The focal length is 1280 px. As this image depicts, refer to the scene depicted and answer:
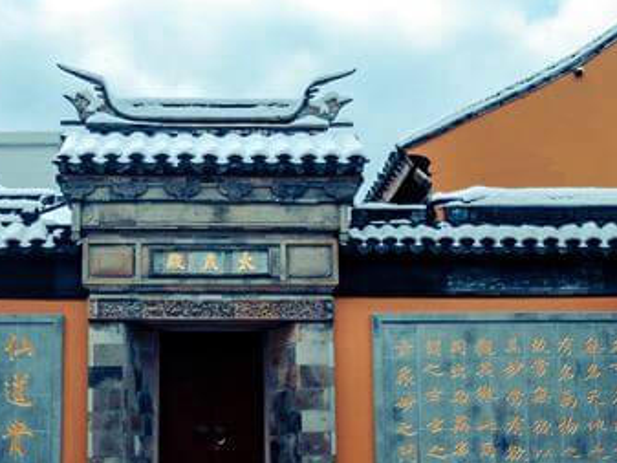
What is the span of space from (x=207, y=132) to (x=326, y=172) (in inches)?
45.8

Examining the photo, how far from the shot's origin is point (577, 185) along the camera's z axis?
45.2 ft

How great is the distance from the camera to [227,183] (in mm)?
10811

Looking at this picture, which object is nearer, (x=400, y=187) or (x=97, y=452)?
(x=97, y=452)

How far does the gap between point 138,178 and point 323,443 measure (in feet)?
8.87

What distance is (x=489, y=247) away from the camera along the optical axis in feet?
36.3

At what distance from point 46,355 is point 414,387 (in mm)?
3131

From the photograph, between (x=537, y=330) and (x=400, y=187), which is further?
(x=400, y=187)

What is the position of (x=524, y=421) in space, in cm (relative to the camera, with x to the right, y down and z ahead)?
(183, 162, 1097)

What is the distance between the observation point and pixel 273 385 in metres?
11.1

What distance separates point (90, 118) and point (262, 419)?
3.15 meters

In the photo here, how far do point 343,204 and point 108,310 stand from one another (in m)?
2.17

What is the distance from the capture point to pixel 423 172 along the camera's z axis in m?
13.7

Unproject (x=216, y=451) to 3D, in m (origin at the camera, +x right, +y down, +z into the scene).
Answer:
(-0.83, 2.01, 11.59)

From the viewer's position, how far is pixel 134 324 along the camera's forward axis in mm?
10831

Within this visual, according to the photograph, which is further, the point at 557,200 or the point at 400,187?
the point at 400,187

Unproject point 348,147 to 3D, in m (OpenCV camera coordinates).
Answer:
(0.34, -0.71, 10.87)

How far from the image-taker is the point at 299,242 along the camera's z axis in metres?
10.8

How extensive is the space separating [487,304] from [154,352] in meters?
2.95

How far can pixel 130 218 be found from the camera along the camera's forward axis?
10.6m

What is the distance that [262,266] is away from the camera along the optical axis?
10.8 meters
